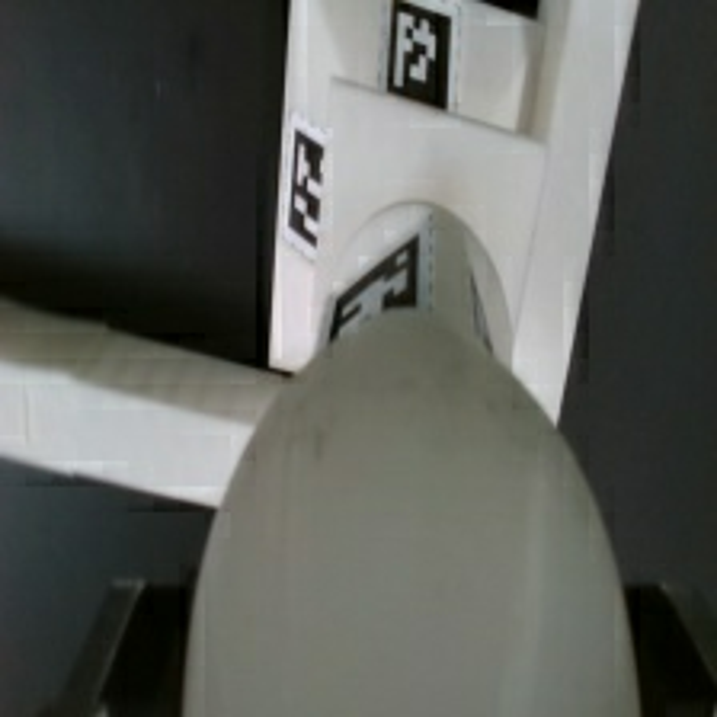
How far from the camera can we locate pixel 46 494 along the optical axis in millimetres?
211

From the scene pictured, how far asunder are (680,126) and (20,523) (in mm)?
277

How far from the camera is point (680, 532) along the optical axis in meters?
0.223

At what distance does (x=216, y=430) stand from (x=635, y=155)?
162 millimetres

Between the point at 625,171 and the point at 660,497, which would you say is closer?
the point at 625,171

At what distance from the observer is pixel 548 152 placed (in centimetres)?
15.8

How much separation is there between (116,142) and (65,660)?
0.448ft

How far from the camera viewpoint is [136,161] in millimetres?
185

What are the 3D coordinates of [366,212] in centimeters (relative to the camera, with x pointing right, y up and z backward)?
(0.1, 2.0, -12.7)

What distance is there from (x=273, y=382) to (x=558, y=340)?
0.100m

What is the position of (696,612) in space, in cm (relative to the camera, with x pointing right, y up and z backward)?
(5.7, -2.5, -8.7)

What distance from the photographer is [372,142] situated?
124 mm

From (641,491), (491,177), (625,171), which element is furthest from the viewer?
(641,491)

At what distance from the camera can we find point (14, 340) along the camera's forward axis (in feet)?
0.572

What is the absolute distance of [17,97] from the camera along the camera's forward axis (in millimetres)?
179

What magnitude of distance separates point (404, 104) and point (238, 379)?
90 millimetres

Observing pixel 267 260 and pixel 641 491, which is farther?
pixel 641 491

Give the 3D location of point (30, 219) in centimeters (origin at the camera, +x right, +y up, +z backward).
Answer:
(-12.4, 2.8, -18.8)

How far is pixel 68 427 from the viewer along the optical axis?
0.567 feet

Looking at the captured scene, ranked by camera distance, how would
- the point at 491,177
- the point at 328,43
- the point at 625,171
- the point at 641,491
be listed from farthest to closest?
the point at 641,491 > the point at 625,171 > the point at 328,43 > the point at 491,177

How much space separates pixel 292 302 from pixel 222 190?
0.035 metres

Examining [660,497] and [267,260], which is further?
[660,497]

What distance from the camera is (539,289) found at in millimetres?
167
